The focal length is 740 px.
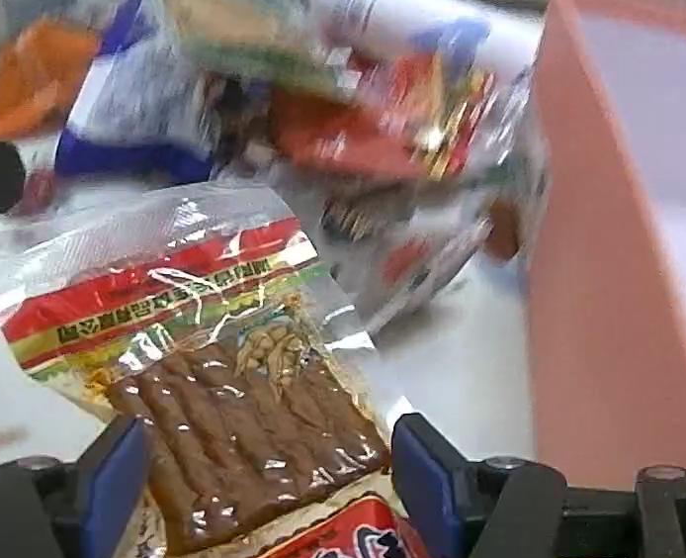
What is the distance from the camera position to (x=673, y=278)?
0.562 ft

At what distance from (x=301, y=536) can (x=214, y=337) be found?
5.3 cm

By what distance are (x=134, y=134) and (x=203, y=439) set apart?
25.9cm

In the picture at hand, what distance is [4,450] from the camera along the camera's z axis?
0.824ft

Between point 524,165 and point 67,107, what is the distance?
259mm

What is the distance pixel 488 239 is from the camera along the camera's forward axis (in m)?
0.371

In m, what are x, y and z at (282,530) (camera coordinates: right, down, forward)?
(-0.011, 0.048, 0.134)

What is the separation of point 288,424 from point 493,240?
0.796 feet

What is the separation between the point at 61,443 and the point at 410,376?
143 millimetres

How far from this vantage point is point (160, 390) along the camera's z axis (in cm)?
15.5

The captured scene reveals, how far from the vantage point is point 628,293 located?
0.198 m

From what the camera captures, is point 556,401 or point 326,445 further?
point 556,401

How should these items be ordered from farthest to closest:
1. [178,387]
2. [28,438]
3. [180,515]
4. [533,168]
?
1. [533,168]
2. [28,438]
3. [178,387]
4. [180,515]

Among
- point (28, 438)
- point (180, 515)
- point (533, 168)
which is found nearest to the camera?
point (180, 515)

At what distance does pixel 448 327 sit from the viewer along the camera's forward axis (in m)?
0.326

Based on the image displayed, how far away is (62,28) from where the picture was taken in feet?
1.272

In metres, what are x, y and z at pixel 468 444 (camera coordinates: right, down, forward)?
(0.050, 0.065, 0.281)

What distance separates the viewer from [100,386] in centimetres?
15.6

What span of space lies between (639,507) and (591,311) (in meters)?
0.154

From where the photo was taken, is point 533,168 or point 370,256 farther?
point 533,168

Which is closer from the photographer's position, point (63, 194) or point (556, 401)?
point (556, 401)

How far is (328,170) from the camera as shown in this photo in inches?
12.98

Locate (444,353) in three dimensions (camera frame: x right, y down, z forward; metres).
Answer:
(0.044, 0.032, 0.314)
